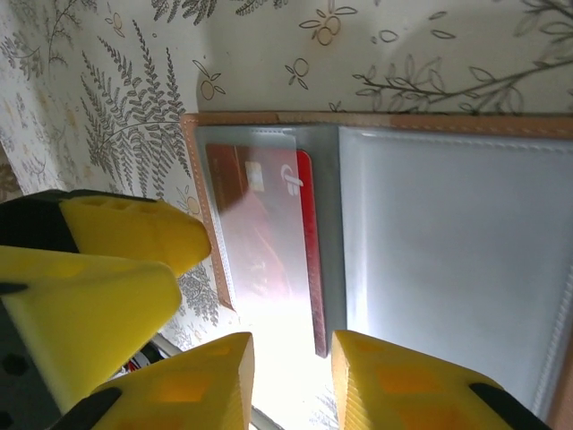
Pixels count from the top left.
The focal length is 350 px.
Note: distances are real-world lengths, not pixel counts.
Operator: Point x=74, y=388 from point x=45, y=80, distance? Roughly is fine.
Robot: 280 mm
Operator: Identify whichever of point x=552, y=269 and point x=44, y=180 lies farther from the camera.
Robot: point x=44, y=180
Operator: Point x=274, y=240 is how far from the camera? Roughly is fine.
Robot: 138 mm
